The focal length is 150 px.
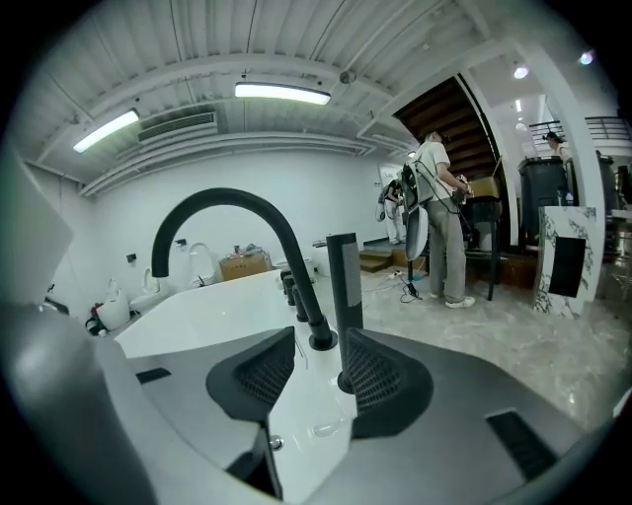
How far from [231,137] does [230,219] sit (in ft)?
5.21

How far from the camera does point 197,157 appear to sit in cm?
231.7

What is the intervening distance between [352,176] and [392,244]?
2.15 m

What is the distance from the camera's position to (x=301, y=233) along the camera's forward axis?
11.123 feet

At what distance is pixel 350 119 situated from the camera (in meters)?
2.76

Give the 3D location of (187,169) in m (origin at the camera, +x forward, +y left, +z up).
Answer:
(2.326, 2.721, 1.703)

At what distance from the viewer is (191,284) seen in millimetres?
1914

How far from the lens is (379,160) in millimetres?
4257

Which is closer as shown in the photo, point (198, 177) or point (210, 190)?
point (210, 190)

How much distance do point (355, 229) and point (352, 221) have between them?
9.74 inches

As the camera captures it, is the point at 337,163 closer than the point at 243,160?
No

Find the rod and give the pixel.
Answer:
[344,285]

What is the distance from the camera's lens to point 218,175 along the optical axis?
259.9 cm

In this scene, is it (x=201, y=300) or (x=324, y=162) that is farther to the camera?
(x=324, y=162)

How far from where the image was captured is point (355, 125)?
2.99m

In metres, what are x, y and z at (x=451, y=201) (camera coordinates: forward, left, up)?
(1.073, -1.249, 0.449)

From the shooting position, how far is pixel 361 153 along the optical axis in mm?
3698

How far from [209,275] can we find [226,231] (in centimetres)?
95.1
